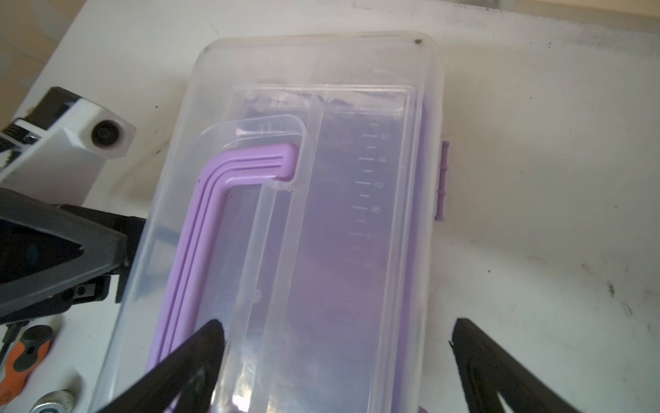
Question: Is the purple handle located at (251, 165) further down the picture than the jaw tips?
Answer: no

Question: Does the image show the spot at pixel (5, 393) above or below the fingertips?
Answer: below

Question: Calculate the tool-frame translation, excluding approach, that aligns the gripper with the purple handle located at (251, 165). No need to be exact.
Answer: left: 4cm / up: 5cm

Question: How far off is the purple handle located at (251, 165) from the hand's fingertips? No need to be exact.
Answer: 8cm

